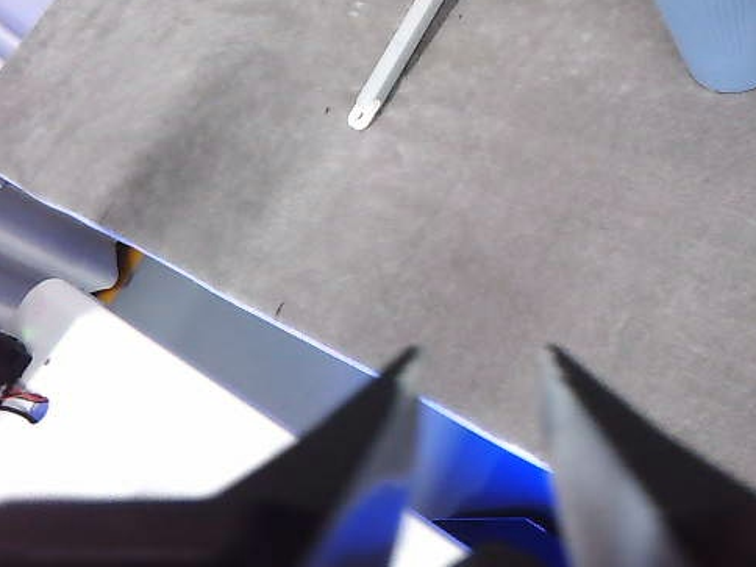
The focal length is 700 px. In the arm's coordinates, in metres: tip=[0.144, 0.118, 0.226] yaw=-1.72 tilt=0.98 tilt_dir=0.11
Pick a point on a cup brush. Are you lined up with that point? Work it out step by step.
Cup brush: pixel (427, 3)
Going straight down, the gripper lands at: (661, 542)
Gap right in the image ≈ -0.120 m
Gap up in the image ≈ 0.369 m
Image right, in the arm's axes = (cos(yaw), sin(yaw)) = (cos(-1.72), sin(-1.72)) = (-0.149, -0.989)
Image up, in the arm's axes = (-sin(yaw), cos(yaw)) = (0.989, -0.149)
Move = gap right × image right + gap up × image up = -0.120 × (-0.149, -0.989) + 0.369 × (0.989, -0.149) = (0.383, 0.064) m
Target = tip + move = (0.144, 0.118) + (0.383, 0.064) = (0.527, 0.182) m
Length of the move = √(0.383² + 0.064²) = 0.388 m
Lined up (within 0.02 m)? 0.388 ≥ 0.02, so no
